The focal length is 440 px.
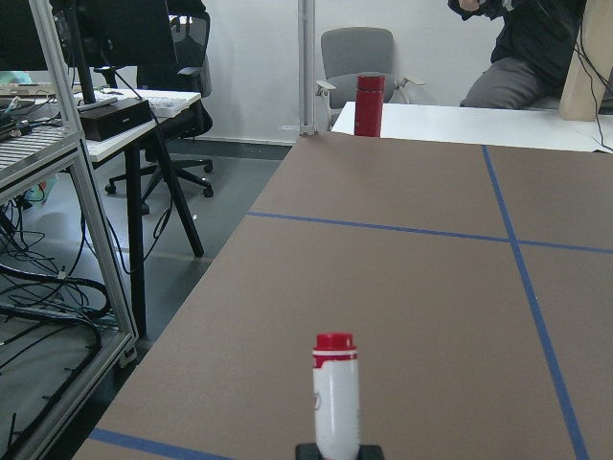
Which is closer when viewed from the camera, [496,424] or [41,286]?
[496,424]

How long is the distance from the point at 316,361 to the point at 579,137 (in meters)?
1.414

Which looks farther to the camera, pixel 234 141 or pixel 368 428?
pixel 234 141

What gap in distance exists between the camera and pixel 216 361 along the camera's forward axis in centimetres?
44.8

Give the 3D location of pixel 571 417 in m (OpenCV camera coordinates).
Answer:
(0.233, 0.163, 0.390)

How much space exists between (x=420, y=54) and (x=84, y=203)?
197.8cm

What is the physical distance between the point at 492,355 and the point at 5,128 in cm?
117.9

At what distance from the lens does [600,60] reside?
4.437ft

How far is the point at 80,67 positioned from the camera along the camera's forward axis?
140.4 cm

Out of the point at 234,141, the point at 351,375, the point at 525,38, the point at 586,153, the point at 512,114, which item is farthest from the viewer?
the point at 234,141

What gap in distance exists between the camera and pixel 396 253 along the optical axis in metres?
0.608

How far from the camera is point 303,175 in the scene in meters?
0.825

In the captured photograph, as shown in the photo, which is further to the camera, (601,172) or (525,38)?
(525,38)

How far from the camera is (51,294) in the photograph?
1.682 metres

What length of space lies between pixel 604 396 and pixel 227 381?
13.85 inches

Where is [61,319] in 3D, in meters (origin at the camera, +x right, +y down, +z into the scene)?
(-0.839, 0.301, 1.523)

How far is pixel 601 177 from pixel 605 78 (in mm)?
785

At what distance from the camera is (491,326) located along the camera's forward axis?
1.596 feet

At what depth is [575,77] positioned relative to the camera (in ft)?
4.574

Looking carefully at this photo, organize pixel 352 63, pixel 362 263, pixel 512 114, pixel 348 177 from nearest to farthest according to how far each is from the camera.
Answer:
pixel 362 263
pixel 348 177
pixel 512 114
pixel 352 63

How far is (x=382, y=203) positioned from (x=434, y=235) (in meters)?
0.115

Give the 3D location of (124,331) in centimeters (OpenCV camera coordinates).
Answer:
(-60.2, 32.9, 147.3)

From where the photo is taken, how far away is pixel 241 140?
9.965ft
